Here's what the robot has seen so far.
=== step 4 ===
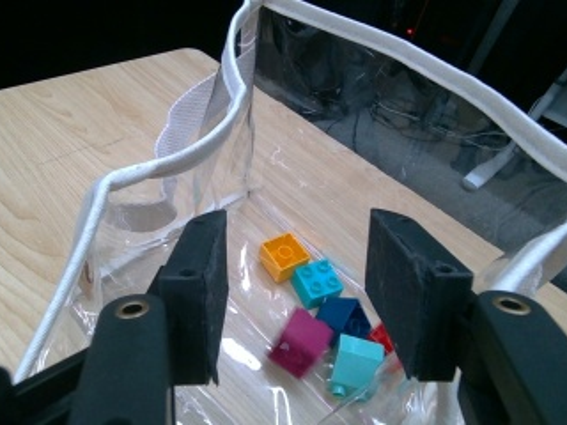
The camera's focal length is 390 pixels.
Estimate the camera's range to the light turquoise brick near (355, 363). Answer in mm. 266 mm
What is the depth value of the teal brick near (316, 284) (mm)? 316 mm
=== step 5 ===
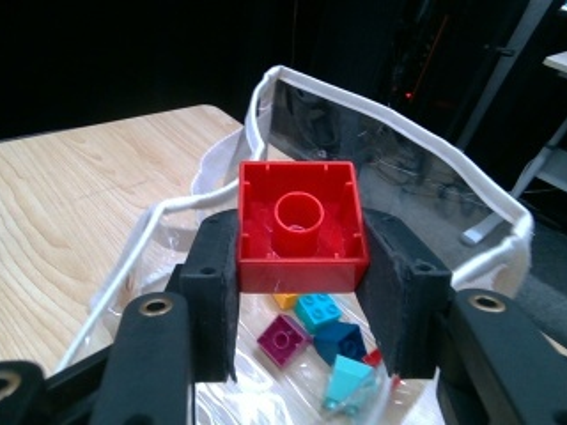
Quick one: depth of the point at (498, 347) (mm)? 59 mm
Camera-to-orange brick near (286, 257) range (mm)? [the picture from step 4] 326 mm
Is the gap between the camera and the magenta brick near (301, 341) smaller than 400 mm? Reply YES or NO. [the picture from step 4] YES
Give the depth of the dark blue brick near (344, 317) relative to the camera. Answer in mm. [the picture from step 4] 288 mm
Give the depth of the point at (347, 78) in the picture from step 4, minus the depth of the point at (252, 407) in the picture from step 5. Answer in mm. -39 mm
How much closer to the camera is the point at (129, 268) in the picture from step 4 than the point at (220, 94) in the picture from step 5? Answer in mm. 1132 mm
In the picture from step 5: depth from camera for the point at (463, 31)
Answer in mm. 1776 mm
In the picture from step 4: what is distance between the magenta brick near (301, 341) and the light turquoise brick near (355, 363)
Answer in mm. 39 mm
